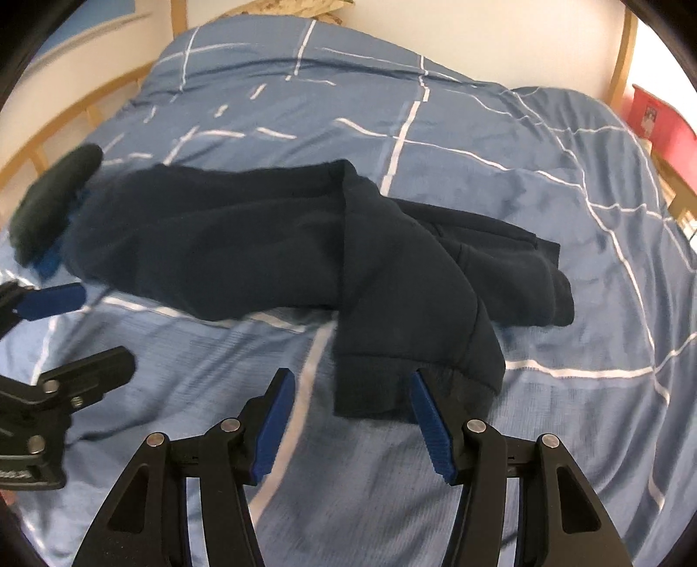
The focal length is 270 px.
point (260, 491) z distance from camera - 0.111 meters
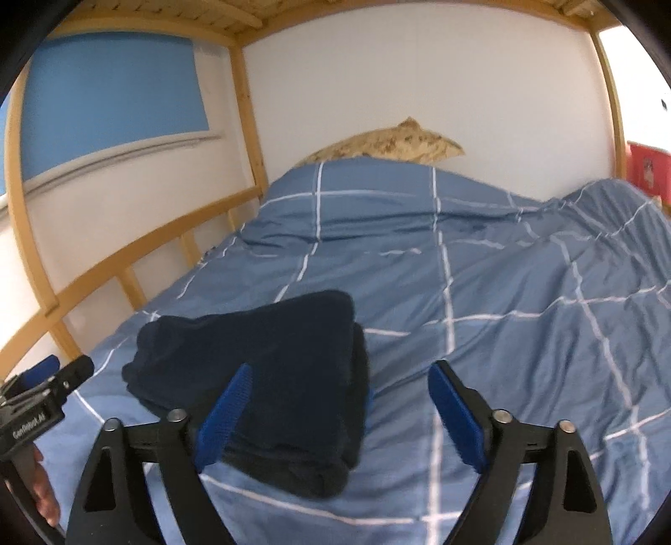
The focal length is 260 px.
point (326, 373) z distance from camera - 0.173 meters
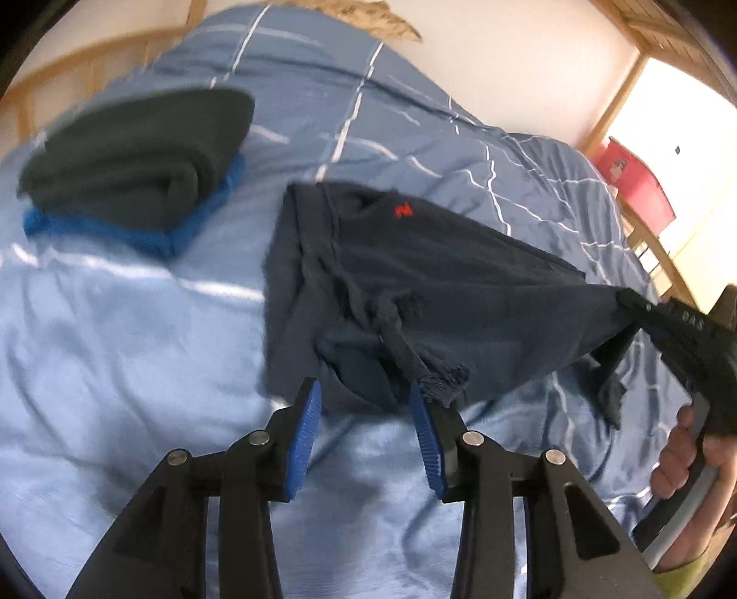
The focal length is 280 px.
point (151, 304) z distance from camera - 0.163 meters
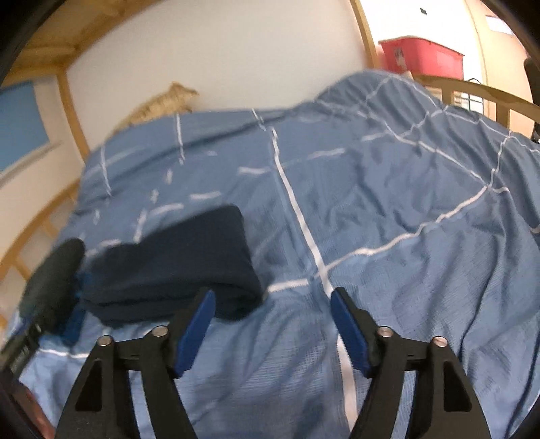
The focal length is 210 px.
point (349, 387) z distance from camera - 0.108 meters
